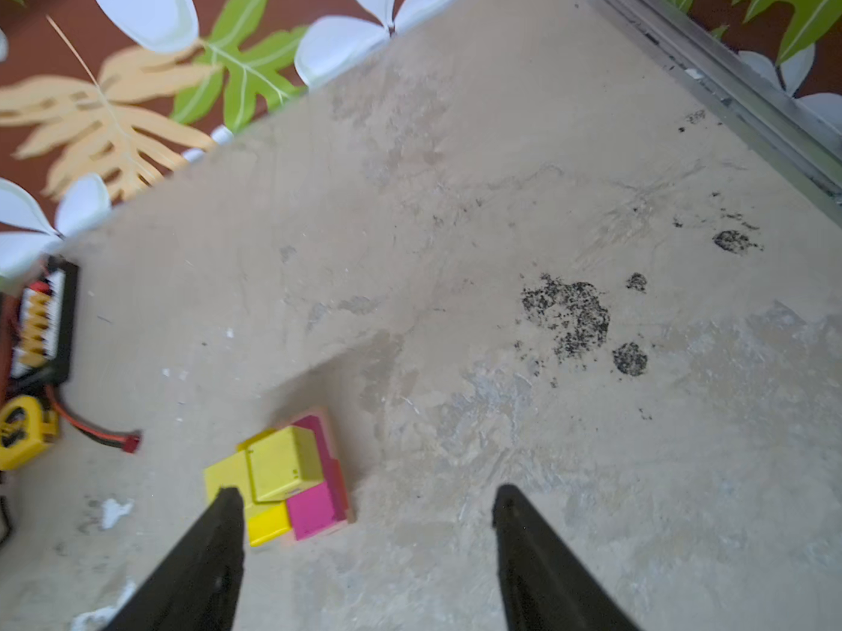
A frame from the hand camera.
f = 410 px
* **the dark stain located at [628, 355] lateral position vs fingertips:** Right: 16 cm.
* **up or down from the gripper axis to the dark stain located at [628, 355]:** Down.
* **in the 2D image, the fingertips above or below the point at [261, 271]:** Below.
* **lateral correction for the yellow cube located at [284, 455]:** Left.
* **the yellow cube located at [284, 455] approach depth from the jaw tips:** 10 cm.
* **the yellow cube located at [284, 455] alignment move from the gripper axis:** Left: 4 cm, down: 10 cm.
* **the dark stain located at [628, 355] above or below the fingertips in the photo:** Above.
